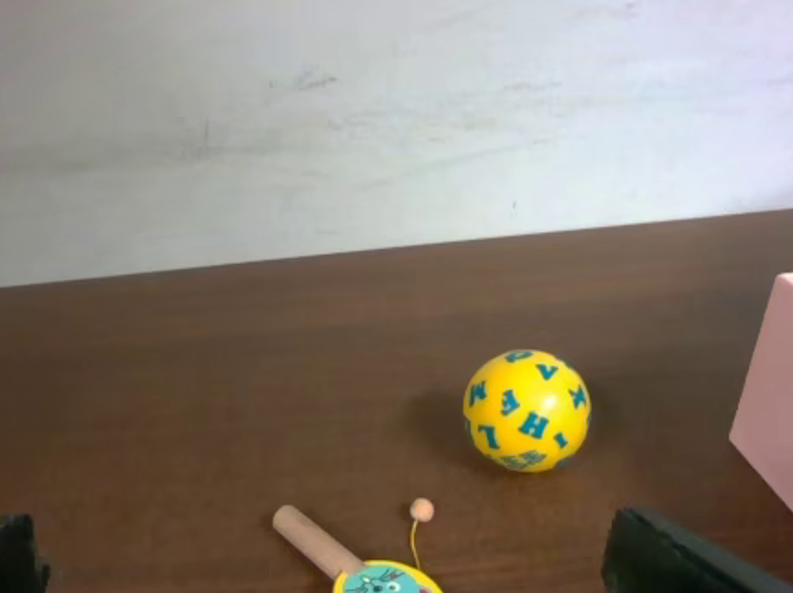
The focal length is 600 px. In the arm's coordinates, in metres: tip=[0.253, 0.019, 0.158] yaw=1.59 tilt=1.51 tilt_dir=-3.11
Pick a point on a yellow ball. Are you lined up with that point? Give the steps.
Yellow ball: pixel (524, 405)
Spot straight below the gripper: below the picture
Error right in the picture ≈ 0.085 m
Error up in the picture ≈ 0.175 m
Picture right, in the arm's axes = (cos(yaw), sin(yaw)) = (cos(1.59), sin(1.59)) = (-0.019, 1.000)
Picture up, in the arm's axes = (-sin(yaw), cos(yaw)) = (-1.000, -0.019)
Move = error right * picture right + error up * picture up = 0.085 * (-0.019, 1.000) + 0.175 * (-1.000, -0.019) = (-0.177, 0.082) m
Goal = tip + move = (0.253, 0.019) + (-0.177, 0.082) = (0.076, 0.101) m
Distance to move = sqrt((-0.177)^2 + 0.082^2) = 0.195 m
Lined up (within 0.02 m)? 0.195 >= 0.02, so no
